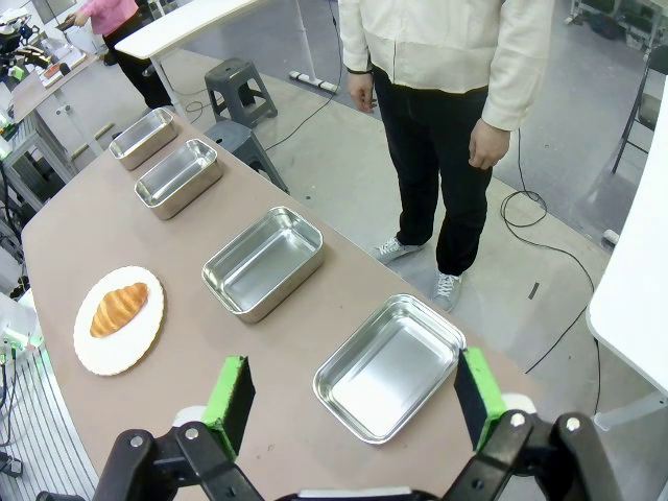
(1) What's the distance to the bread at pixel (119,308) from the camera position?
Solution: Roughly 0.592 meters
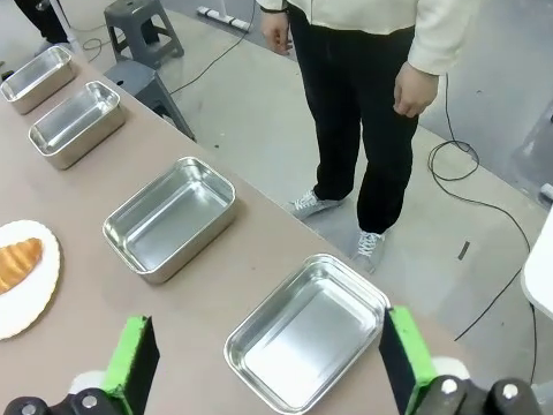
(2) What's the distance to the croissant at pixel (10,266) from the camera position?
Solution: Roughly 0.567 meters
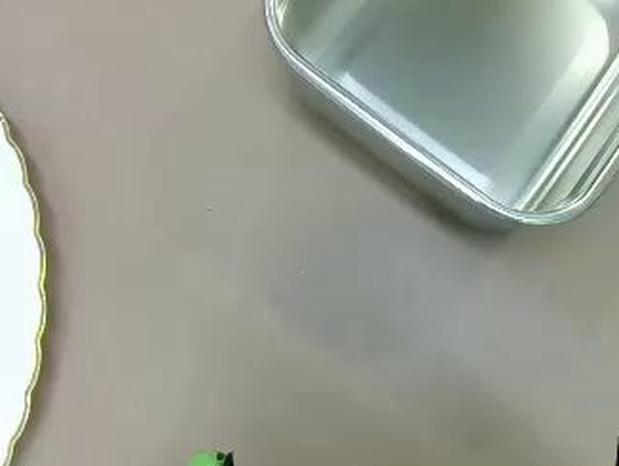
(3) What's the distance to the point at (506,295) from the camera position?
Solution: Roughly 0.250 meters
